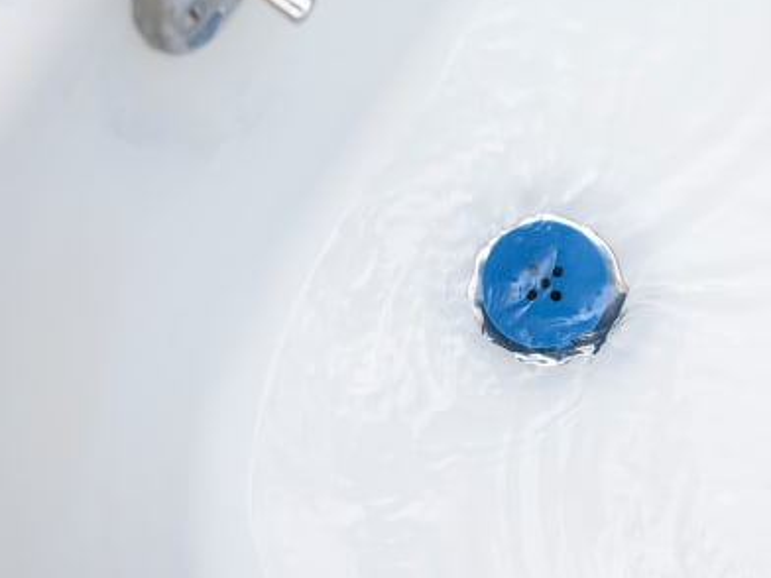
Question: How wide is the blue drain strainer, for grasping purposes (centimeters)?
Answer: 7.0

Question: distance from camera to the blue drain strainer (centimeters)?
Answer: 95.4

